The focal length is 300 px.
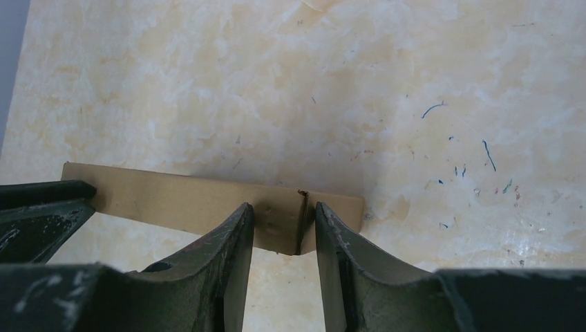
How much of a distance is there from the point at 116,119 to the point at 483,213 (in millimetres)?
437

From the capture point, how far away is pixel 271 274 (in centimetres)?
29.0

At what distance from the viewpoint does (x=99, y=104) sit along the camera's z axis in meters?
0.42

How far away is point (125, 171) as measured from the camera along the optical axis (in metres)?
0.19

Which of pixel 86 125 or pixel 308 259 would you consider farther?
pixel 86 125

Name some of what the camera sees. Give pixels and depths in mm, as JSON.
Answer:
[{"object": "box wall", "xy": [186, 200], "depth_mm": 168}]

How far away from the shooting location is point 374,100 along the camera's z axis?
0.859 feet

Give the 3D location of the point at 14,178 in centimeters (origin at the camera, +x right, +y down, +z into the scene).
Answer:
(-47.4, 1.8, 50.3)

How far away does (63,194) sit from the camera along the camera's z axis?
191 millimetres

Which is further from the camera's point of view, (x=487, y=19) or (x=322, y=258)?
(x=487, y=19)

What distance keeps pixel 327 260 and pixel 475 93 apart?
7.96 inches

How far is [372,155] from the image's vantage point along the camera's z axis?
25.8 centimetres

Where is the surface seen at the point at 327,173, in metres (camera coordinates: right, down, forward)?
(0.032, 0.005, 0.274)

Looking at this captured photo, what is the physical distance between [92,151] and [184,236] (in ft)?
0.68

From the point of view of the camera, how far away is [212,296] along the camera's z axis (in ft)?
0.22

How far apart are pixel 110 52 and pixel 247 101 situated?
0.26 meters

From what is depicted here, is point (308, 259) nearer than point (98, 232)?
Yes

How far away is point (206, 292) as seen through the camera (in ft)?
0.21
